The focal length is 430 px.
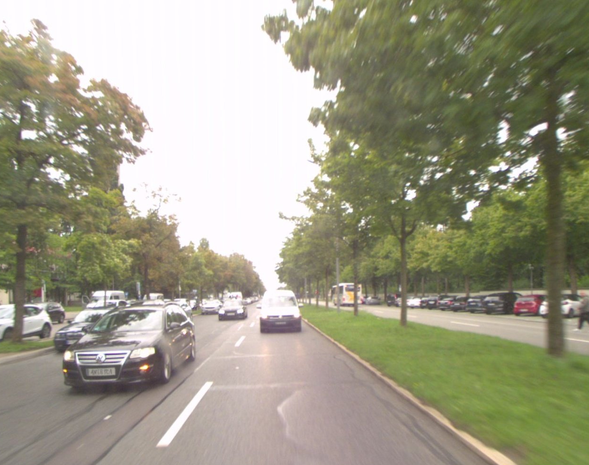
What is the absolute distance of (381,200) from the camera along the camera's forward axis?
14.2m

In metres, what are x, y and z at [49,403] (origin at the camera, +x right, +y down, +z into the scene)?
(-4.17, 2.87, 6.69)

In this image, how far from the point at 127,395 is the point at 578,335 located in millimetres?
16997

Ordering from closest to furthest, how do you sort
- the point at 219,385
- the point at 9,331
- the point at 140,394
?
the point at 140,394
the point at 219,385
the point at 9,331

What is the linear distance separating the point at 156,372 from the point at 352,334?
876 centimetres

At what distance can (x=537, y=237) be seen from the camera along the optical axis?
33153 millimetres

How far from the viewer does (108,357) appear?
669 centimetres

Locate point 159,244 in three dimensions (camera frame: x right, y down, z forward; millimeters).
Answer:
(-8859, 846, 27710)

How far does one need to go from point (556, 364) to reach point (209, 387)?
5.67 metres

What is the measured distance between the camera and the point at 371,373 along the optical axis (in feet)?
26.3

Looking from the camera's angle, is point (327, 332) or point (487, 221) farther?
point (487, 221)

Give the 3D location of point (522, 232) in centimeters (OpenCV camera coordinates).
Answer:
(1603, 18, 3191)

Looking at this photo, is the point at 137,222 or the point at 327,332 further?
the point at 137,222

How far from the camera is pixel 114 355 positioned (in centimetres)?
672

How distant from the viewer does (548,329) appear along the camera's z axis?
668 cm

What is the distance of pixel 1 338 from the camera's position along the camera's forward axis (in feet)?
46.0

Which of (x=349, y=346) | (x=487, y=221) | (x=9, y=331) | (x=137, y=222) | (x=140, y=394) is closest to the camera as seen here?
(x=140, y=394)

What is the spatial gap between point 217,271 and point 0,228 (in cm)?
3601

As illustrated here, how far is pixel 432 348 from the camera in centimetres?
1058

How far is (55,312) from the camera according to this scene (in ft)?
95.5

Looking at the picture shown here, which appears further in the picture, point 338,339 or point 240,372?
point 338,339

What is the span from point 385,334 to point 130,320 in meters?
8.48

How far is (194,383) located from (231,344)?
6360mm
